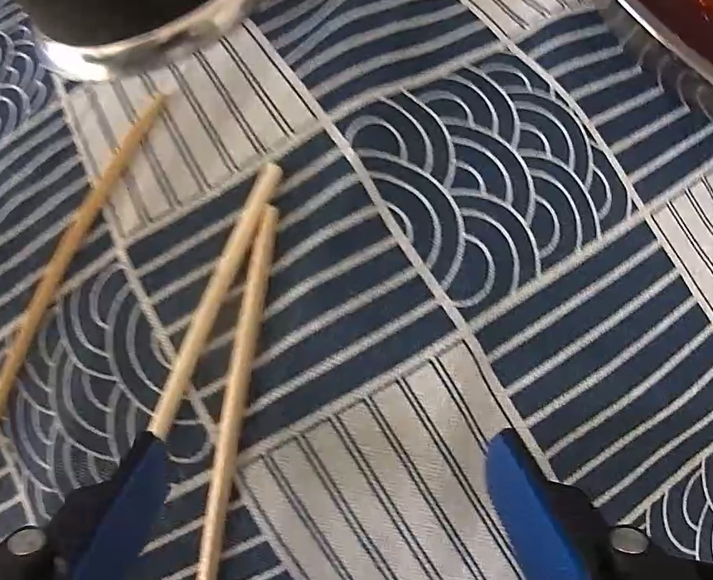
As far as I can tell, pixel (388, 82) is 15.4 cm from the camera.
As far as I can tell, pixel (617, 141) is 14.7 cm from the camera.
As far as I can tell, pixel (356, 399) is 13.3 cm from the camera.
As far as I can tell, pixel (279, 146) is 15.1 cm from the camera.
As far as I can tell, pixel (66, 191) is 15.3 cm from the camera.
